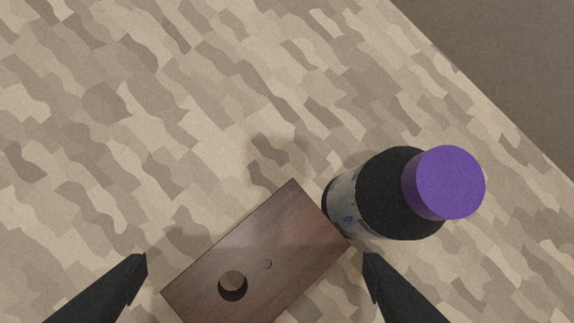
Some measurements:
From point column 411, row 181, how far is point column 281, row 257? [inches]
3.6
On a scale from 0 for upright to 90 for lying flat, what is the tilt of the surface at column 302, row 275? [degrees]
90
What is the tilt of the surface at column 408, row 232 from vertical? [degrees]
24
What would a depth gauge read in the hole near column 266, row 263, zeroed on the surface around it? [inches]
0.2
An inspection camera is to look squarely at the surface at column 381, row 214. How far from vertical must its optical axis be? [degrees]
66
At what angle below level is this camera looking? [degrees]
75
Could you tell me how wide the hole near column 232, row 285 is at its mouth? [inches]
0.6
